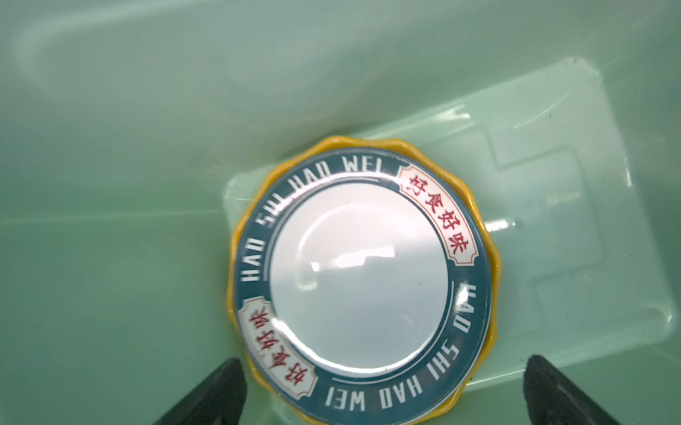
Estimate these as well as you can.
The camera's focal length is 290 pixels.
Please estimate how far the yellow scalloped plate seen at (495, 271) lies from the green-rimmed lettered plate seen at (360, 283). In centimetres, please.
I get 9.2 centimetres.
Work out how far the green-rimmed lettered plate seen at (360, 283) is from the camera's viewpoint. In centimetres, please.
It's about 20.5 centimetres away.
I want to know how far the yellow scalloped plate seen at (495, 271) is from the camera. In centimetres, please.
I'd say 17.6 centimetres.
